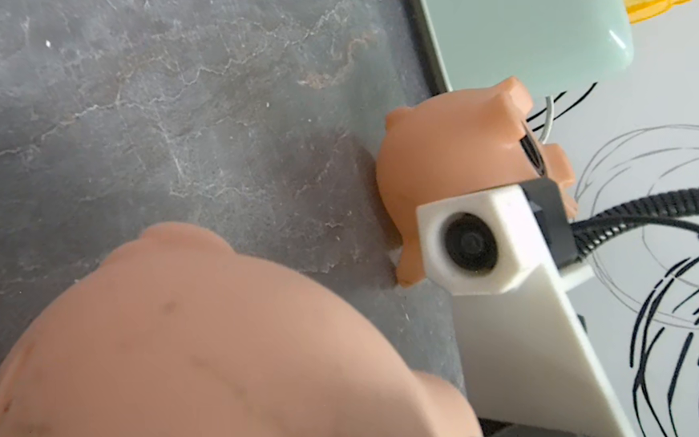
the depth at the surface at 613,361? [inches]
29.0 inches
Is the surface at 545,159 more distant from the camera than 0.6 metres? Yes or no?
no
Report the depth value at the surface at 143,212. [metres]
0.180 metres
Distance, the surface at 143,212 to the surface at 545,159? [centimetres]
28.2 centimetres
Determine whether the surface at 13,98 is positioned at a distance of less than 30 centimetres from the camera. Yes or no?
yes
